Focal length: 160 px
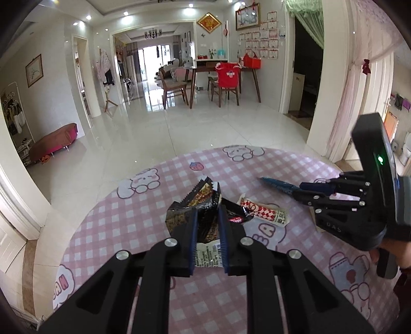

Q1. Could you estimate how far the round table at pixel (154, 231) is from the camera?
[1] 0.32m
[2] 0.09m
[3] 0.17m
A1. 3

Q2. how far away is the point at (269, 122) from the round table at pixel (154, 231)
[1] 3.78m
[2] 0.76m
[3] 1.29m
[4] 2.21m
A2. 4

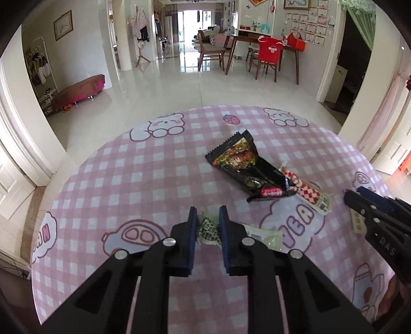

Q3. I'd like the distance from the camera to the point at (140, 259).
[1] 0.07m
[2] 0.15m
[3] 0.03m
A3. 1

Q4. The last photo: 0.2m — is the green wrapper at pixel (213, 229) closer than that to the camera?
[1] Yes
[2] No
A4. 1

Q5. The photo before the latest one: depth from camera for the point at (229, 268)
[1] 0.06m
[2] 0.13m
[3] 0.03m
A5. 1

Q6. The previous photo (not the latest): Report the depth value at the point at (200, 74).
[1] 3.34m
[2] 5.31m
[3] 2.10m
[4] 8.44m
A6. 1

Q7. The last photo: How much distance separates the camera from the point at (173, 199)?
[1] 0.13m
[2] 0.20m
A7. 1

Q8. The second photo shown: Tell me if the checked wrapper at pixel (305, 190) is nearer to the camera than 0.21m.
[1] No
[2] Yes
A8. 2

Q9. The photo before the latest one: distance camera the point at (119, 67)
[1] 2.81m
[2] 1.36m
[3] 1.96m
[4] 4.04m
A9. 1

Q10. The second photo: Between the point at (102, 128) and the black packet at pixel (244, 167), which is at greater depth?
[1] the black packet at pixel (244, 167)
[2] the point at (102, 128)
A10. 2

